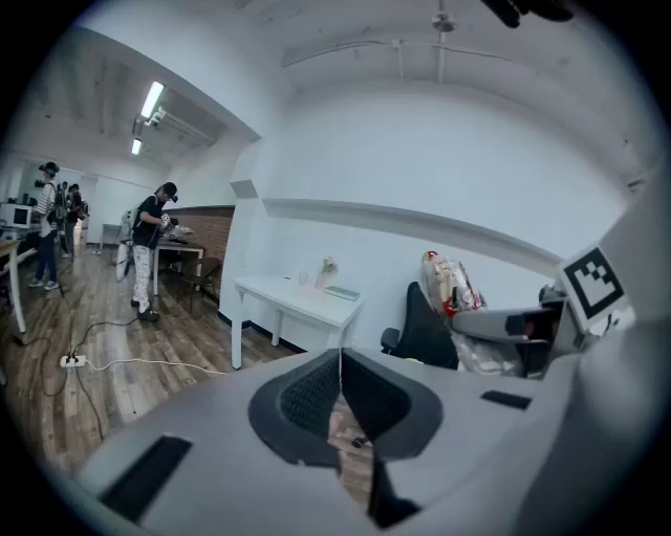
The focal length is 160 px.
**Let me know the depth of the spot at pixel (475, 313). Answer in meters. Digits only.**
0.138

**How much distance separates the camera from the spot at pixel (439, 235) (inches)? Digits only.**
42.2

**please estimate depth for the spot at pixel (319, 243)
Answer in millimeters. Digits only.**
1413

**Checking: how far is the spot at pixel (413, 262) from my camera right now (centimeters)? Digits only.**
113.7

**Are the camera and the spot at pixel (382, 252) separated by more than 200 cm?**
no

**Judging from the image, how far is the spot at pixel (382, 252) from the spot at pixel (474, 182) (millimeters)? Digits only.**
890

